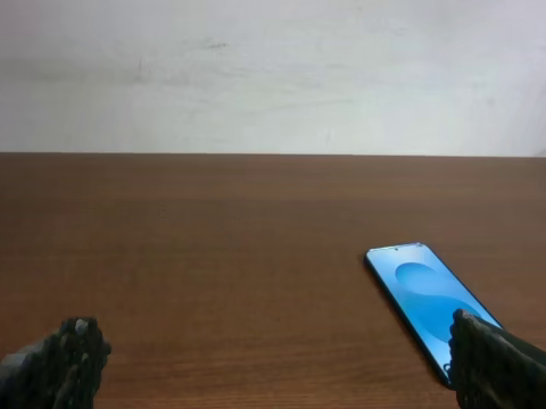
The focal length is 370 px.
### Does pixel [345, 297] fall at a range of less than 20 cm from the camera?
no

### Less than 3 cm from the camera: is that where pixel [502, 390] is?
no

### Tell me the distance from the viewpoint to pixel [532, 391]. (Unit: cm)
6.6 cm

